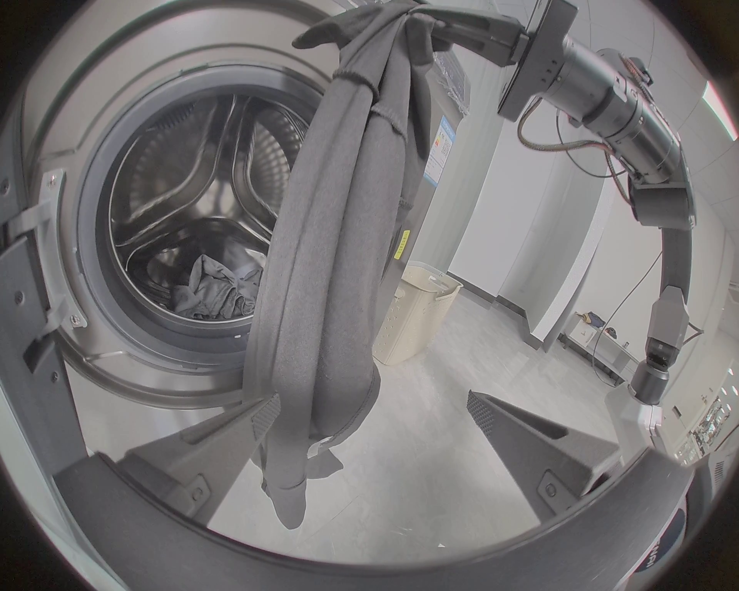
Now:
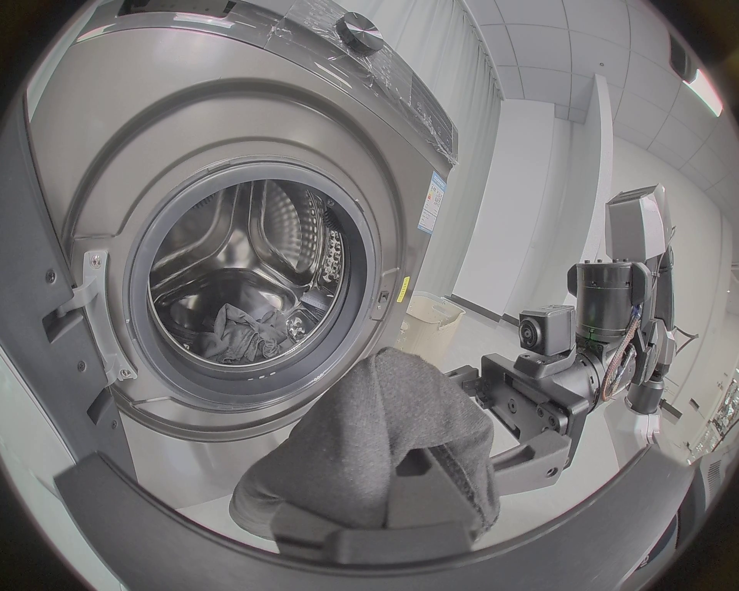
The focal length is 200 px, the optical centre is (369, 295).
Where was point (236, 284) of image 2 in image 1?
[219, 239]
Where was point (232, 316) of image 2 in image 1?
[209, 270]
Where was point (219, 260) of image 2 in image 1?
[201, 210]
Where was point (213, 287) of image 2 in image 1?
[193, 241]
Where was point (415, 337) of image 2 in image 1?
[410, 306]
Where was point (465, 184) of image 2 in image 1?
[471, 158]
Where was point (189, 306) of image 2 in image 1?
[168, 262]
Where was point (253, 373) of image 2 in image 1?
[227, 331]
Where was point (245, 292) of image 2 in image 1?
[229, 249]
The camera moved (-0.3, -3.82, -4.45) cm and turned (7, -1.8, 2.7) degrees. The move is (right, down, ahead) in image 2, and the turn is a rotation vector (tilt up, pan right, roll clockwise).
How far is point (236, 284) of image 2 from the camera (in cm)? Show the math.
Match in image 1: (219, 239)
Lens distortion: too large to triangulate
Estimated depth ≈ 44.4 cm
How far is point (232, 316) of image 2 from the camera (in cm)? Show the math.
Match in image 1: (209, 270)
Lens distortion: too large to triangulate
Estimated depth ≈ 36.1 cm
